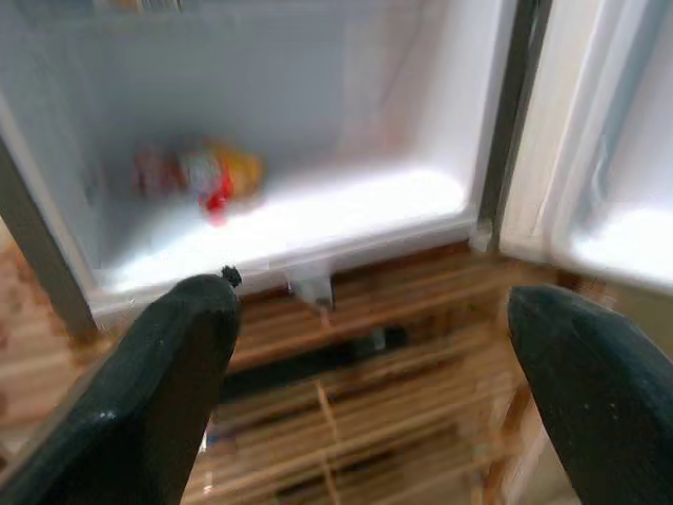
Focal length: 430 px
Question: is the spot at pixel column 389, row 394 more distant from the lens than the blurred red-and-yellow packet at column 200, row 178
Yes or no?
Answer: Yes.

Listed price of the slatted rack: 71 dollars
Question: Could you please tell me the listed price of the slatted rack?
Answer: 71 dollars

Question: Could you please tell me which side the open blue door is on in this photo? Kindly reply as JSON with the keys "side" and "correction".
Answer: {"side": "right", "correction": "The open door is white, not blue."}

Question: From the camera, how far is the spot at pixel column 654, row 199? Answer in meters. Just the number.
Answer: 0.338

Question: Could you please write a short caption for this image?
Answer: A gripper reaches toward an open white compartment with a few small, colourful items inside.

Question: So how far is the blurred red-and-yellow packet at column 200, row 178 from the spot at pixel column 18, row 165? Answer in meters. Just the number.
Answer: 0.191

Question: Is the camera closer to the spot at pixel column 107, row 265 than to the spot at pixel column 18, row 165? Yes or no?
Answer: No.

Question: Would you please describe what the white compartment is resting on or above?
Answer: It sits above a brown slatted rack that looks like wood or bamboo.

